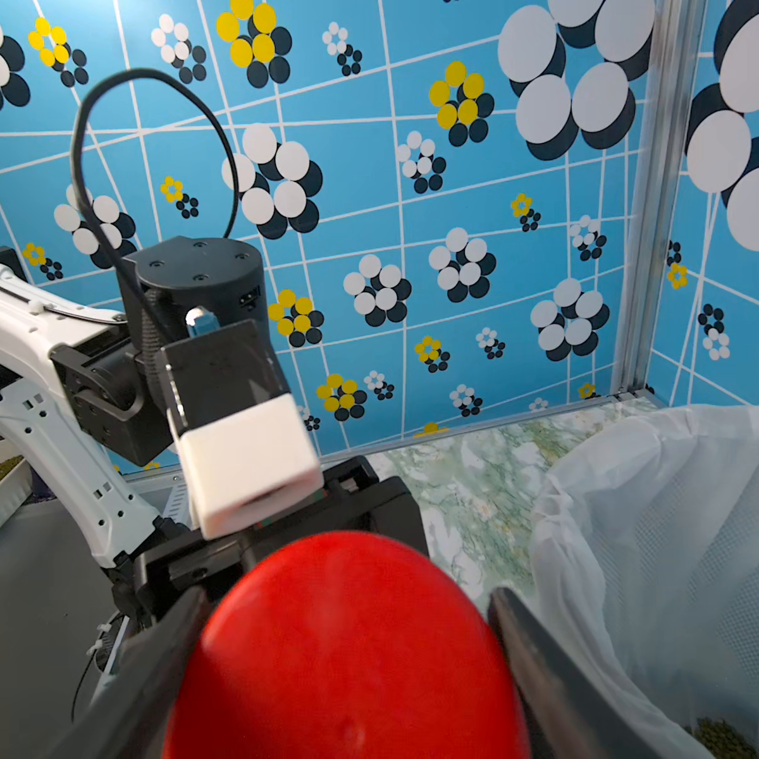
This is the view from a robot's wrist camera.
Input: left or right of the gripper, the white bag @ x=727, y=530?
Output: Right.
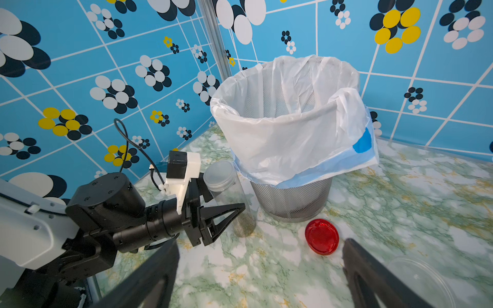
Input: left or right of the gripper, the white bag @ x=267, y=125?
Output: Right.
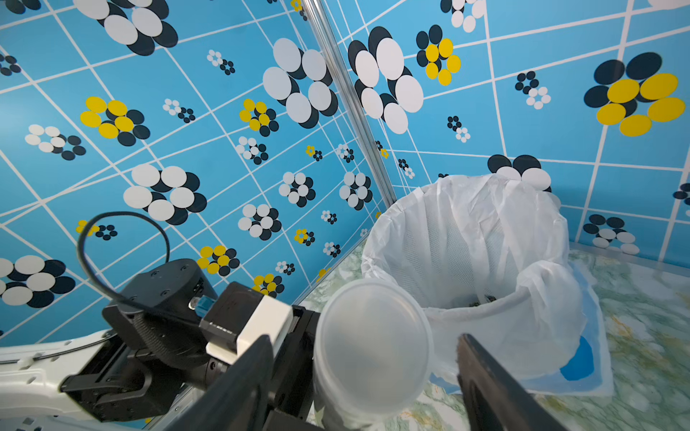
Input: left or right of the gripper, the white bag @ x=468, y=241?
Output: Right.
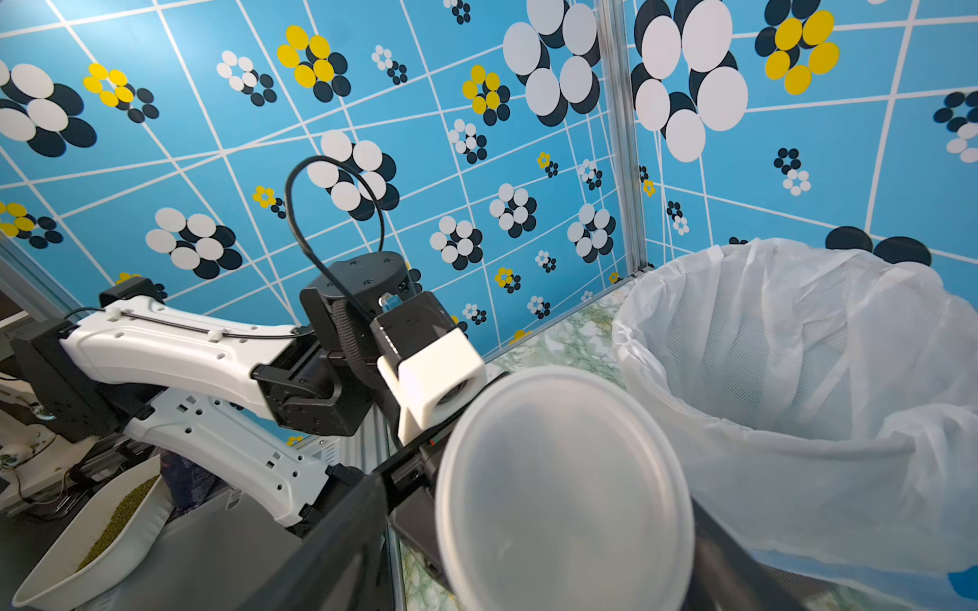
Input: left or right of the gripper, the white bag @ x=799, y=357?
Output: Right.
